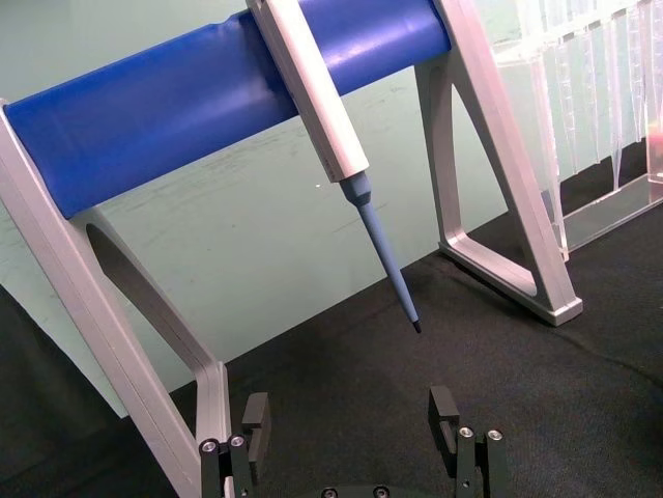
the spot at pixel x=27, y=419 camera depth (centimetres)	55.6
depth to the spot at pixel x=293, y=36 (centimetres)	21.4
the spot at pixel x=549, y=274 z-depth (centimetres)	28.6
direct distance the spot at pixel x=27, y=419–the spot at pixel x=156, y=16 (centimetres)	58.3
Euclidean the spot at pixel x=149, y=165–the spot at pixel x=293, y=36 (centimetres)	11.1
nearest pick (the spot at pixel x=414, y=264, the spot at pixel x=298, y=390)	spot at pixel x=298, y=390
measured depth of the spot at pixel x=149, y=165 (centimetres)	24.1
